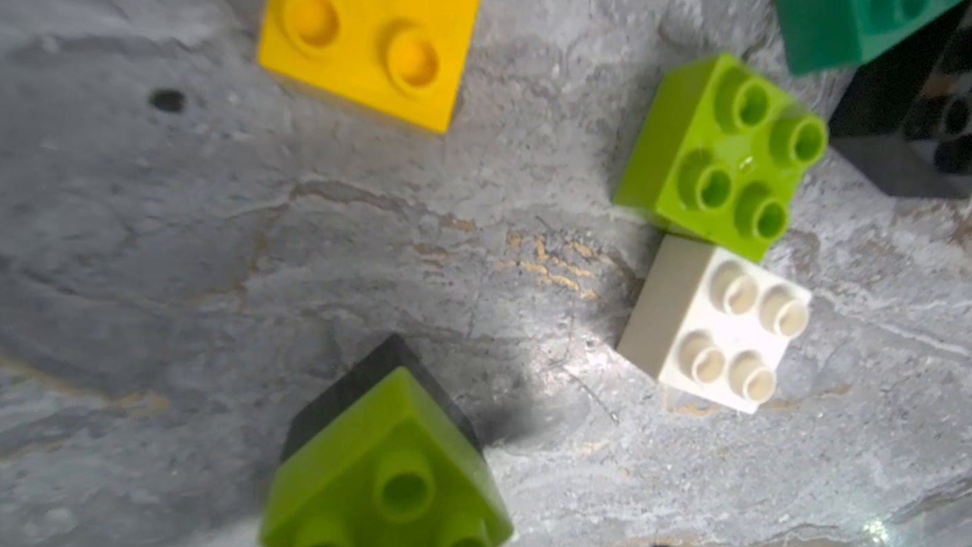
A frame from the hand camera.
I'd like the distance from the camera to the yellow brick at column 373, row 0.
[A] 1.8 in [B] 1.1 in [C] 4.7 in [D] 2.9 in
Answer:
D
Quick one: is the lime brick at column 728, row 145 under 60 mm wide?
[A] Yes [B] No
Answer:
A
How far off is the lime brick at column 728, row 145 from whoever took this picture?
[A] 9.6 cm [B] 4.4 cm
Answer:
A
